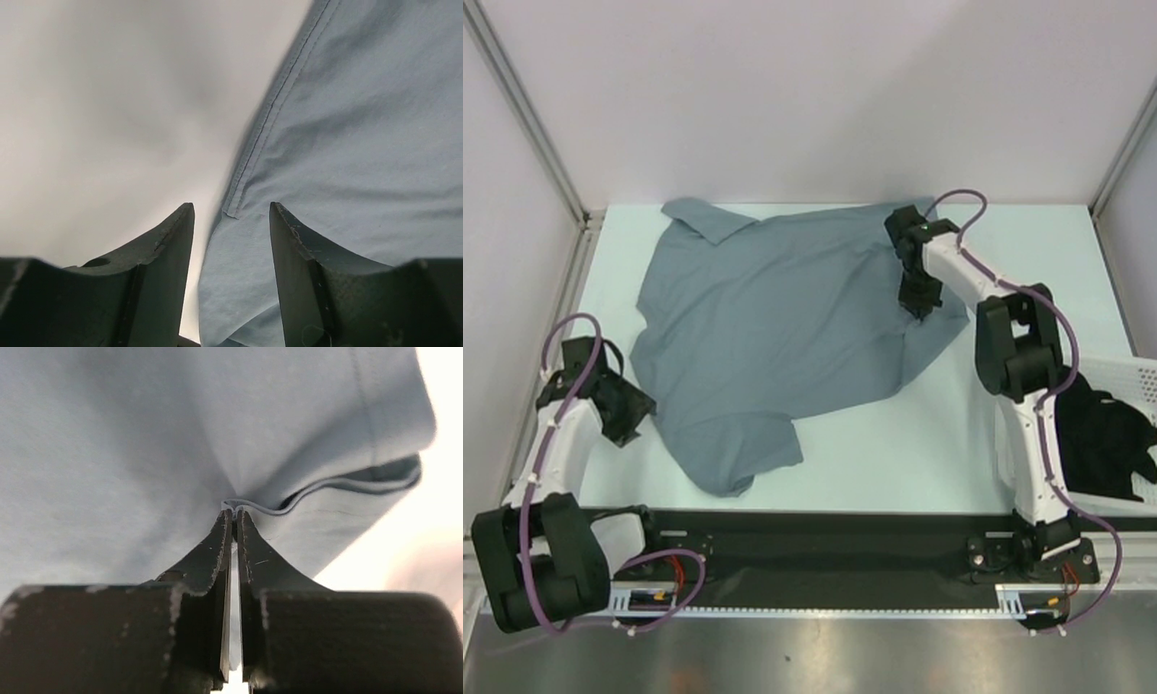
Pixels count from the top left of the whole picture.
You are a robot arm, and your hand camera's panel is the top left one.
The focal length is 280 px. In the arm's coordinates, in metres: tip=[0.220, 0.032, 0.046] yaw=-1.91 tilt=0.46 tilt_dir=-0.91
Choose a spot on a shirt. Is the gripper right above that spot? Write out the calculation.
Shirt: at (347, 137)
Where the gripper would land: (212, 176)
Error right in the picture ~ 0.095 m
Error up in the picture ~ 0.020 m
Picture right, in the arm's axes = (cos(yaw), sin(yaw)) = (cos(-1.91), sin(-1.91)) = (-0.333, -0.943)
Picture up, in the arm's axes = (-sin(yaw), cos(yaw)) = (0.943, -0.333)
Move = error right * picture right + error up * picture up = 0.095 * (-0.333, -0.943) + 0.020 * (0.943, -0.333) = (-0.013, -0.096) m
Goal = tip + move = (0.220, 0.032) + (-0.013, -0.096) = (0.207, -0.064) m
Length of the move = sqrt((-0.013)**2 + (-0.096)**2) = 0.097 m
Lined up (within 0.02 m)? 0.097 >= 0.02, so no
